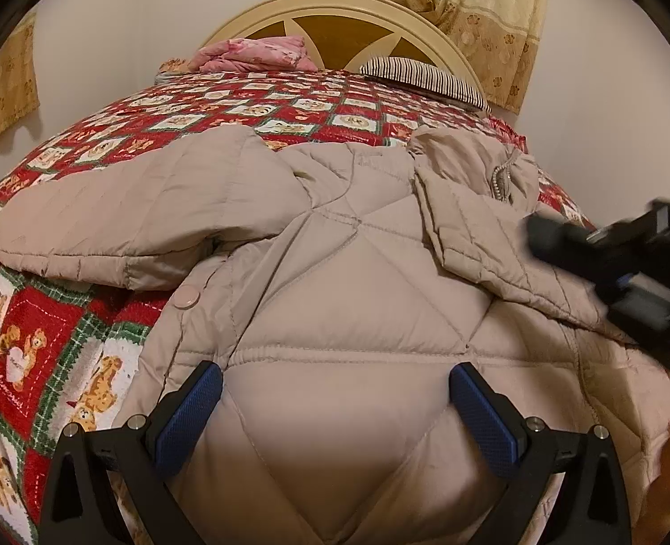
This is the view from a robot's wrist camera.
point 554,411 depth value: 9 centimeters.
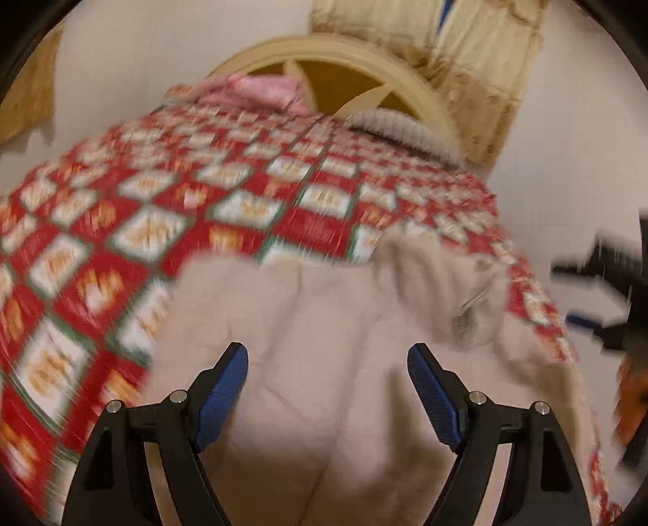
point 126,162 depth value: 33 centimeters.
